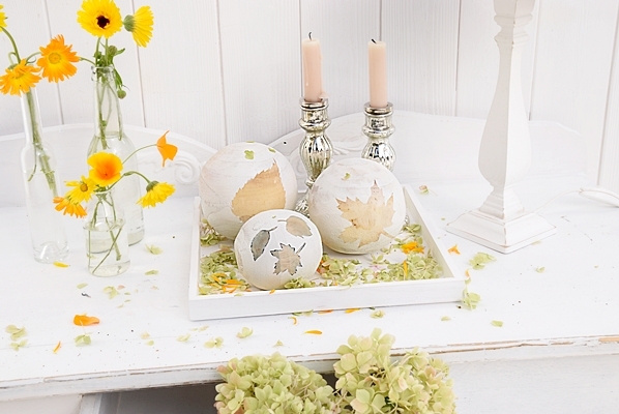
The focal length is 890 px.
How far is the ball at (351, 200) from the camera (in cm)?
109.2
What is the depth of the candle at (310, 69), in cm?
110.9
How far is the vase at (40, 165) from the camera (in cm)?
108.4
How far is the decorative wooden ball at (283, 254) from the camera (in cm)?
100.8
